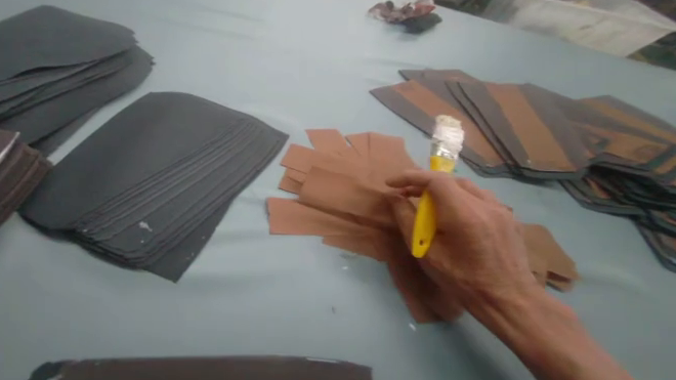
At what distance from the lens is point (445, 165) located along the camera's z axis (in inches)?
12.14

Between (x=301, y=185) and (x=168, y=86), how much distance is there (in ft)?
0.777

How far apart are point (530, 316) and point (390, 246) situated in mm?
110

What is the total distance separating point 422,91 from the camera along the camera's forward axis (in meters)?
0.547

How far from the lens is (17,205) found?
21.1cm

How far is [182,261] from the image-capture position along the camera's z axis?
0.822ft

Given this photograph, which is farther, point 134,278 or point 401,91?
point 401,91

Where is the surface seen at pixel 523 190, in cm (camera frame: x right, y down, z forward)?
(22.1, -0.6, 49.7)

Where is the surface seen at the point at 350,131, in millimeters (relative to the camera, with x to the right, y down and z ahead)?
(13, -103, 435)

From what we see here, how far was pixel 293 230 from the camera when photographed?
1.035 feet

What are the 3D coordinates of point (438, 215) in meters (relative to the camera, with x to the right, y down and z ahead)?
(0.071, 0.023, 0.287)

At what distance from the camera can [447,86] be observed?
56.5 centimetres

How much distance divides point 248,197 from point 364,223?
11.7 centimetres

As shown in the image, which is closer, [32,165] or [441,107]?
[32,165]

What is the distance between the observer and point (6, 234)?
0.201m

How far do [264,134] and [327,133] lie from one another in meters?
0.095

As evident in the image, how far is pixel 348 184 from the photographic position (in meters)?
0.343

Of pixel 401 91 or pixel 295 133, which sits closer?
pixel 295 133

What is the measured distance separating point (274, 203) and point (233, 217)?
0.149 feet

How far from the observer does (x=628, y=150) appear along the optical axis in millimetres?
532

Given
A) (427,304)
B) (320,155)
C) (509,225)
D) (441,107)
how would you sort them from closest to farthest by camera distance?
1. (509,225)
2. (427,304)
3. (320,155)
4. (441,107)

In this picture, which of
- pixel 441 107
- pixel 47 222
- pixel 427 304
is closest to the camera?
pixel 47 222

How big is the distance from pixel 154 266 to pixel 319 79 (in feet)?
1.348
